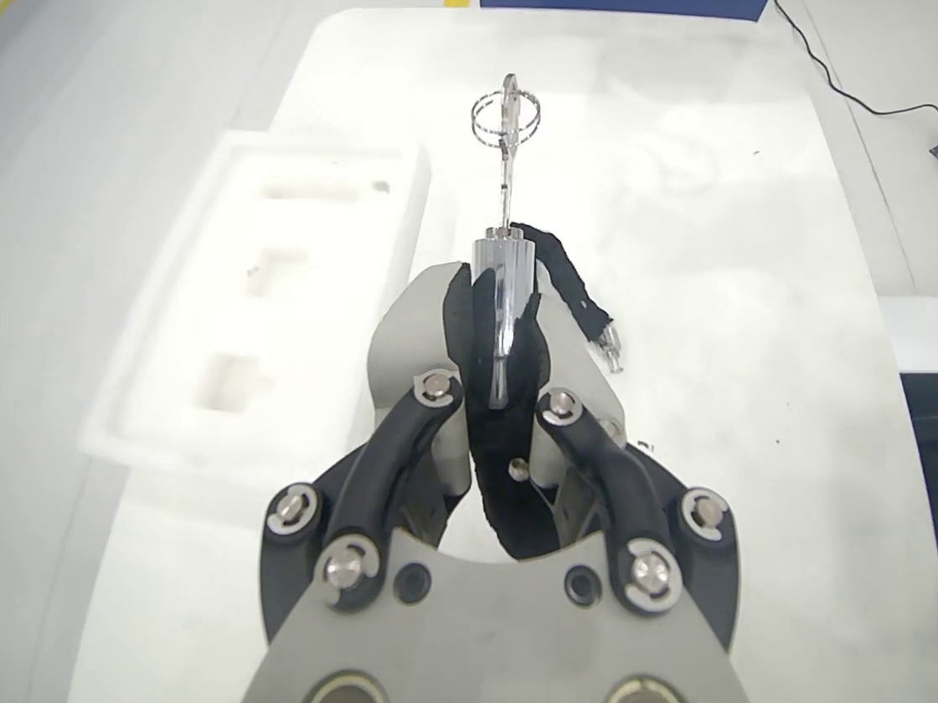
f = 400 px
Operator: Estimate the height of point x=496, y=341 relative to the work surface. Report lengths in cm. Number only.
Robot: 20.3
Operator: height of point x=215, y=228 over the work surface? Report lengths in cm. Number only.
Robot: 3.6
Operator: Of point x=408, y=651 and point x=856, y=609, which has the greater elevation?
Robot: point x=408, y=651
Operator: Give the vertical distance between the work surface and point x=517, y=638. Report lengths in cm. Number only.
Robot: 24.1
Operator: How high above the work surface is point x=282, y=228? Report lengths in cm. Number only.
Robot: 3.2
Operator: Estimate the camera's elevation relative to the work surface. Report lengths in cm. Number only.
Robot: 30.7
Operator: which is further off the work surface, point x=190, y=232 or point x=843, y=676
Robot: point x=190, y=232
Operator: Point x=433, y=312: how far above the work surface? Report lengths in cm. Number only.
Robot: 21.2
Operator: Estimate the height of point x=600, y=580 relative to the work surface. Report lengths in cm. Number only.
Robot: 23.6
